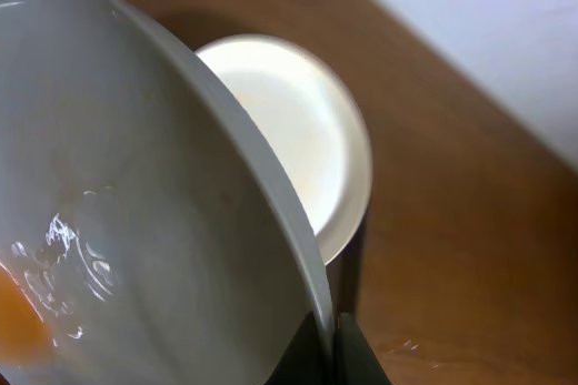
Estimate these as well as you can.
The distance from the fingertips to the white plate located at (292, 122) is 24.6 centimetres.
